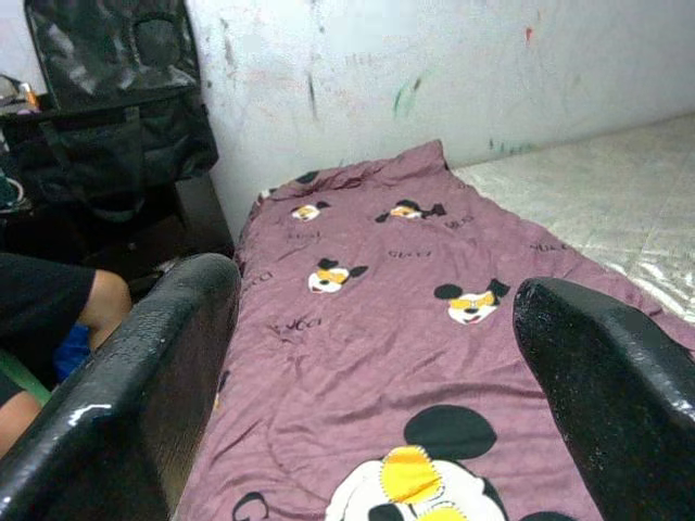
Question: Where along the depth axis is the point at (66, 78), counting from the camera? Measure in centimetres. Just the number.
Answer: 127.8

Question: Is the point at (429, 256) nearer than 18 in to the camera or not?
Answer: No

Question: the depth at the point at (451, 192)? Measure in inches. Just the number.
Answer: 49.3

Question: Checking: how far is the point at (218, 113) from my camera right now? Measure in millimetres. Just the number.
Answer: 1394

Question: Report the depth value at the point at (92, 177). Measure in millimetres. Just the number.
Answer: 1024

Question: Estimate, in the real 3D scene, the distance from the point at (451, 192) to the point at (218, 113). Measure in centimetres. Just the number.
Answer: 75.6

